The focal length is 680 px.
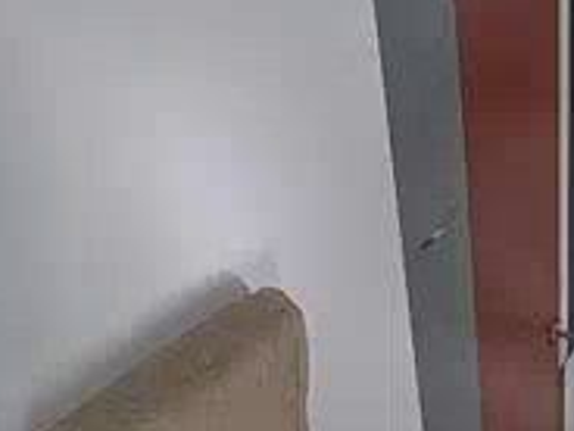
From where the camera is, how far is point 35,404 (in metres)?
0.34

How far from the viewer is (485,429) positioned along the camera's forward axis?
2991 mm

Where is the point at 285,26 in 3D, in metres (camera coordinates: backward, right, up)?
(-0.427, -0.002, 0.119)

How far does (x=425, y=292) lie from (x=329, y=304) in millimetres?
1902

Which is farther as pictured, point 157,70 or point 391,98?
point 391,98

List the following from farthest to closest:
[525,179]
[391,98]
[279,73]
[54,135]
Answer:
1. [525,179]
2. [391,98]
3. [279,73]
4. [54,135]

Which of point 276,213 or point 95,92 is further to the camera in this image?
point 276,213

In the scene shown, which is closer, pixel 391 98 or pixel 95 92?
pixel 95 92

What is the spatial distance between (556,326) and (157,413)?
344.5cm

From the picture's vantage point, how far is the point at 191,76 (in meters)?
0.38

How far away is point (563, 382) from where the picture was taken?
12.300 ft

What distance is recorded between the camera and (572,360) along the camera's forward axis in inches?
148.38

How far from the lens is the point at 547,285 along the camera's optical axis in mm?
3292

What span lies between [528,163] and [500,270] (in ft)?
1.49

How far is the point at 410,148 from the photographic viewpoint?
2118 mm

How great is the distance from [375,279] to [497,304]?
245.1 centimetres

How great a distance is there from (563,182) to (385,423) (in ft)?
9.36

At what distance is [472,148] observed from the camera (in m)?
2.44

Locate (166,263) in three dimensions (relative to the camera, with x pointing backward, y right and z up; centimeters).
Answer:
(-39.2, -7.1, -2.8)

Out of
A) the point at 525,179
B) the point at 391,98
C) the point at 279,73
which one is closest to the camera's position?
the point at 279,73

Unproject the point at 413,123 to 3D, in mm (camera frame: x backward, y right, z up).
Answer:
(-2102, 383, 283)

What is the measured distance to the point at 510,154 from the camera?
8.836 feet

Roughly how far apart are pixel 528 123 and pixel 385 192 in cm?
243.7
